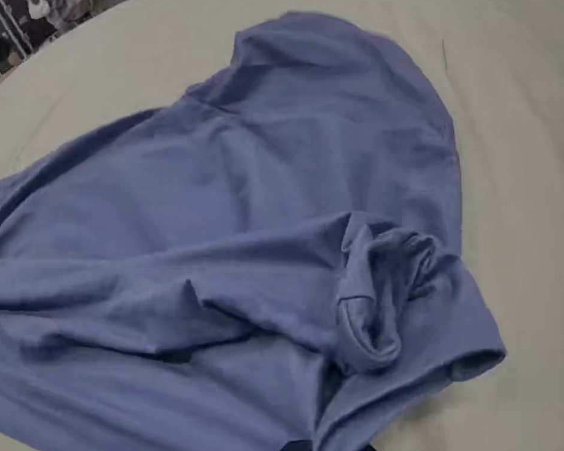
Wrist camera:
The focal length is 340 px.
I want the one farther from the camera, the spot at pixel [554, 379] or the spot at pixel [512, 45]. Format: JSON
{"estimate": "spot at pixel [512, 45]"}
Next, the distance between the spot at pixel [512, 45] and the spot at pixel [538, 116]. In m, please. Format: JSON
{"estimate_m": 0.14}
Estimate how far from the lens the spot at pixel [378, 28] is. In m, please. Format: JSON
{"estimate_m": 0.35}
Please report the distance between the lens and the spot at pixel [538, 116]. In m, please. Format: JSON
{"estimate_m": 0.22}
